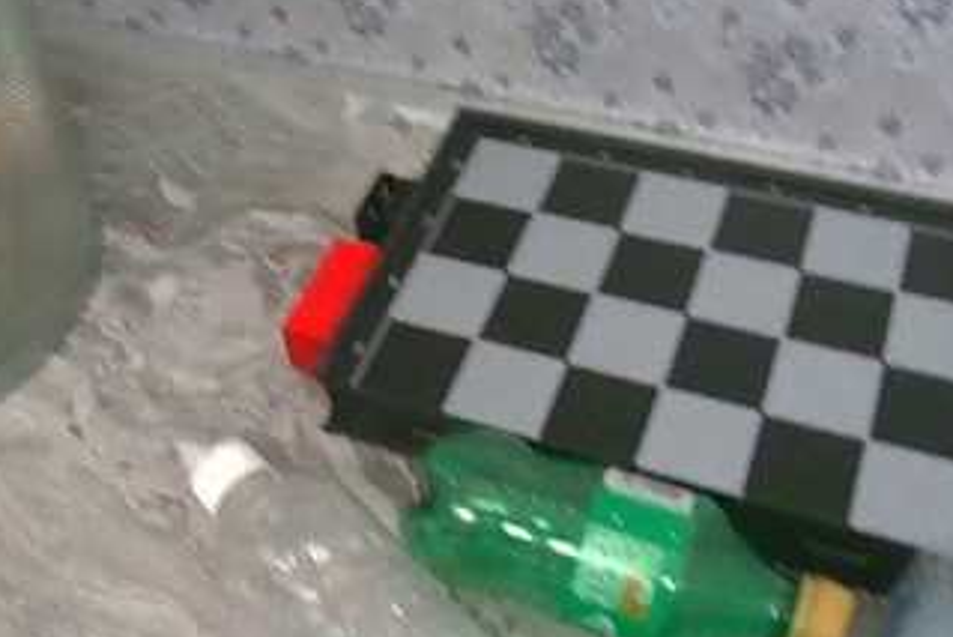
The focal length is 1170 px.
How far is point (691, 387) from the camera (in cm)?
46.7
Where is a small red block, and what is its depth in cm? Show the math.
Position in the image: (348, 261)
Edges: (293, 360), (360, 240)
Size in the image = √((360 − 293)² + (360 − 240)²) = 137 px
Actual size ≈ 6.7 cm
Distance from the camera = focal length × actual size / size in the image = 1170 × 6.7 / 137 = 57.2 cm
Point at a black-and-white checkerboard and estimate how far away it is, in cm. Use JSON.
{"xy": [885, 366], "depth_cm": 46.4}
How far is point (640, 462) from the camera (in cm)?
44.9
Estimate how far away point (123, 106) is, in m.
0.69
